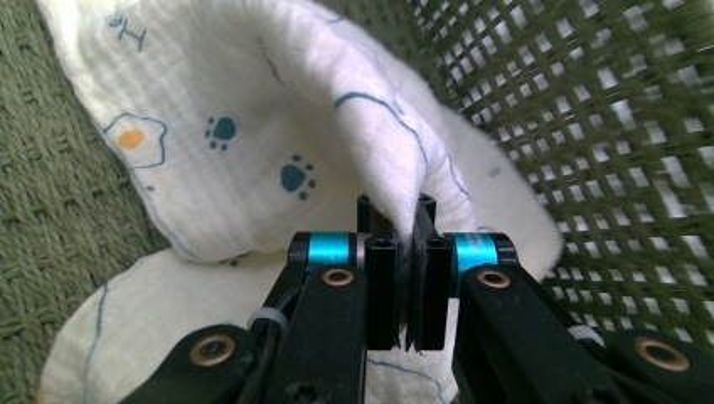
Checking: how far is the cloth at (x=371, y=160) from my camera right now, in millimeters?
Its depth is about 90 millimeters.
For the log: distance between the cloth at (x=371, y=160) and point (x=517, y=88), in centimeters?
Roughly 11.5 centimeters in a straight line.
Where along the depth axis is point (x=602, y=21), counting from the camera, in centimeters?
Point (x=602, y=21) sits about 12.8 centimeters away.
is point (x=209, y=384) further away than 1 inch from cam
Yes
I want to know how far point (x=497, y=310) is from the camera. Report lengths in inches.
Estimated at 2.5 inches.
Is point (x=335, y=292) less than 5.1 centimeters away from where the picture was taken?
No
